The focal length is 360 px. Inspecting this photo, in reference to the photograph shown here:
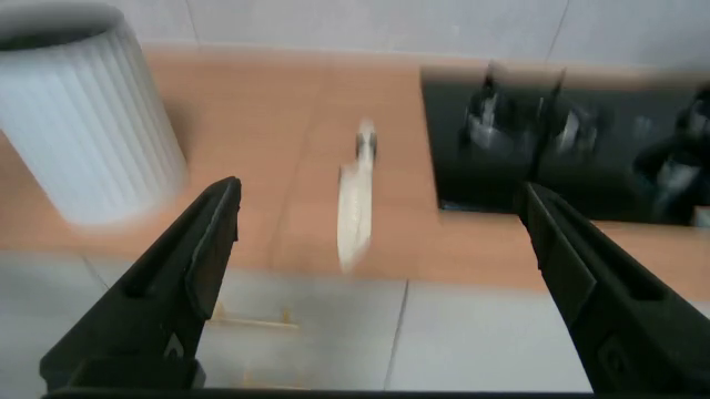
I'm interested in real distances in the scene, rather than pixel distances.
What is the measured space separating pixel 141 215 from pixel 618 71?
0.989m

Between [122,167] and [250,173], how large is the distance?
0.497ft

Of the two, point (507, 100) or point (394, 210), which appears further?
point (507, 100)

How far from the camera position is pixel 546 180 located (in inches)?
20.56

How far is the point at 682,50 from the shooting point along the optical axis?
87.2 cm

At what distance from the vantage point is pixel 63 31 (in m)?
0.366

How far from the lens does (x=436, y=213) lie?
1.530ft

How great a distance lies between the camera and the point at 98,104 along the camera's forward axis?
364mm

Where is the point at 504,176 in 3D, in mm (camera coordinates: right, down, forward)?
(218, -31, 524)

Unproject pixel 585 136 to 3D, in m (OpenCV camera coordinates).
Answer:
(0.393, -0.104, 0.611)

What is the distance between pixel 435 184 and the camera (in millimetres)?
505

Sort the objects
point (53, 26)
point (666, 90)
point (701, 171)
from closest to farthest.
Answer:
point (53, 26) < point (701, 171) < point (666, 90)

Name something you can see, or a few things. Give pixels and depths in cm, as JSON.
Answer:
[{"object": "knife", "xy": [355, 205], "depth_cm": 45.4}]

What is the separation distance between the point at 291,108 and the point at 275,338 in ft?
1.371

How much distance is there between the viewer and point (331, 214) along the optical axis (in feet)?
1.498

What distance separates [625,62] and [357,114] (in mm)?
741

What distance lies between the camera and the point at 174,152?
1.540 feet

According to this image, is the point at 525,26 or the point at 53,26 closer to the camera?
the point at 53,26
